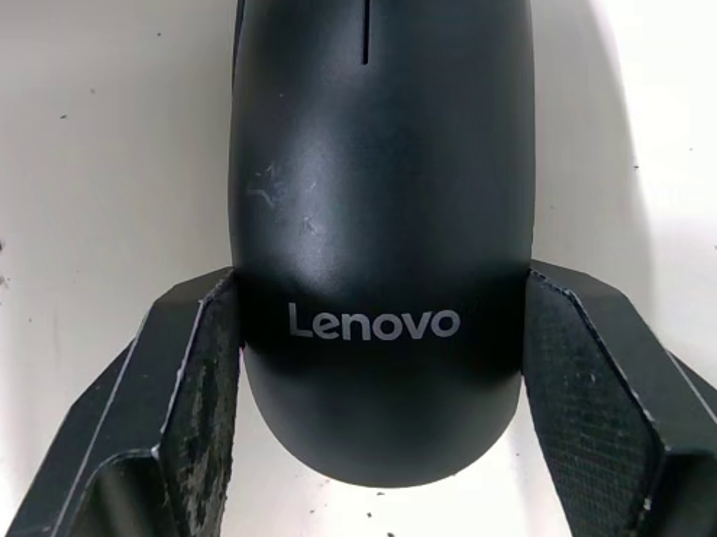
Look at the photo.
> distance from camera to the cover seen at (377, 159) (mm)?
around 85mm
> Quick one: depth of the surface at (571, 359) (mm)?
around 76mm
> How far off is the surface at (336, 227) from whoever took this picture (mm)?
around 85mm
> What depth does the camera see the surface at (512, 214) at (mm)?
around 92mm
